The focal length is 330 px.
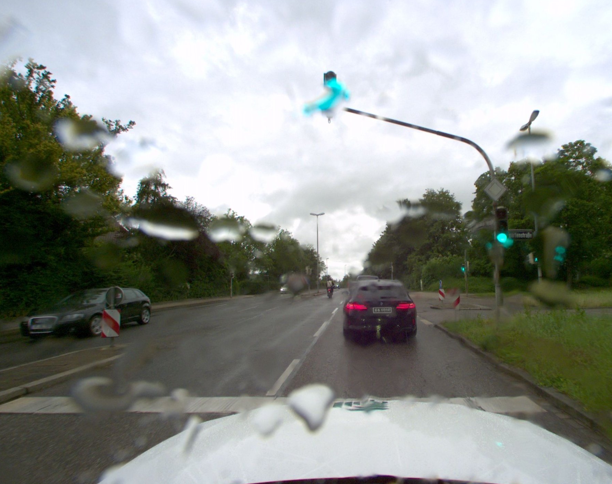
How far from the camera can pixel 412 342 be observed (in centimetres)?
722

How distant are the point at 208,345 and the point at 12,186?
14.0 metres

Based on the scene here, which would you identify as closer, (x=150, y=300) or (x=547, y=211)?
(x=150, y=300)

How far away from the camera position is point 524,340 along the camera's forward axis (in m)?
5.11

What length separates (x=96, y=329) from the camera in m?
7.69

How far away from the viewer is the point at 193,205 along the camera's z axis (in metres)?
32.0

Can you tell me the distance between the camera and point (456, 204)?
151ft

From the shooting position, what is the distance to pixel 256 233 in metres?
61.8

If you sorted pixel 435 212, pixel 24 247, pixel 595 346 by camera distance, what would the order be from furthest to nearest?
1. pixel 435 212
2. pixel 24 247
3. pixel 595 346

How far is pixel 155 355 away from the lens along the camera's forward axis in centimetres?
781

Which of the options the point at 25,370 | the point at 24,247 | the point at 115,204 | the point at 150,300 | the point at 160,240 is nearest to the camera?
the point at 25,370

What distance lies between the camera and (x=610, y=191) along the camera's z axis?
25241mm

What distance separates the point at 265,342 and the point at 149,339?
250 cm

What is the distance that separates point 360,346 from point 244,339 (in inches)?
122

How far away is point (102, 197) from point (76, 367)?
1422 cm

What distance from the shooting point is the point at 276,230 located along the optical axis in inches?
3020

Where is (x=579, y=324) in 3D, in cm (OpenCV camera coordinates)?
(535, 157, 569)

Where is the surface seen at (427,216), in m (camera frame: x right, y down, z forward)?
(17.60, -3.64, 46.14)

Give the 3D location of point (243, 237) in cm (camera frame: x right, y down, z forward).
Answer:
(-1100, -64, 6519)

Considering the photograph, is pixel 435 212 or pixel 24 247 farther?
pixel 435 212

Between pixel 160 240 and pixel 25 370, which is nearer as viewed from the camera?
pixel 25 370

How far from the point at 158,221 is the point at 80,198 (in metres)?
9.49

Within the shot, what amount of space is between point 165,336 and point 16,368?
7.80ft
